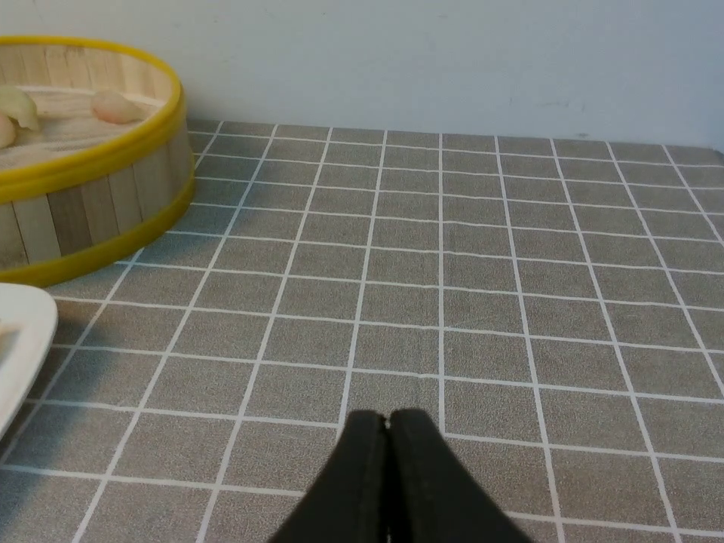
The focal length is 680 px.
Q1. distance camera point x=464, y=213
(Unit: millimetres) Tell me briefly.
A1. The distance from the camera to point x=464, y=213 is 493 mm.

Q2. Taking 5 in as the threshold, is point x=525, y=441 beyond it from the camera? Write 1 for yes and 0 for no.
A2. 1

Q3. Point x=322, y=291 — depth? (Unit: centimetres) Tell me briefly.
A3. The distance from the camera to point x=322, y=291 is 40.6 cm.

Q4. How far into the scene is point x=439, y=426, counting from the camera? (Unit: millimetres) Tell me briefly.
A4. Seen from the camera, point x=439, y=426 lies at a depth of 319 mm.

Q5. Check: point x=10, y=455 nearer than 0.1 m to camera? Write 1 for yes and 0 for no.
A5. 0

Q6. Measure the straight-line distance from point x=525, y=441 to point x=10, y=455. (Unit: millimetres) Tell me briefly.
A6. The distance of point x=525, y=441 from point x=10, y=455 is about 229 mm.

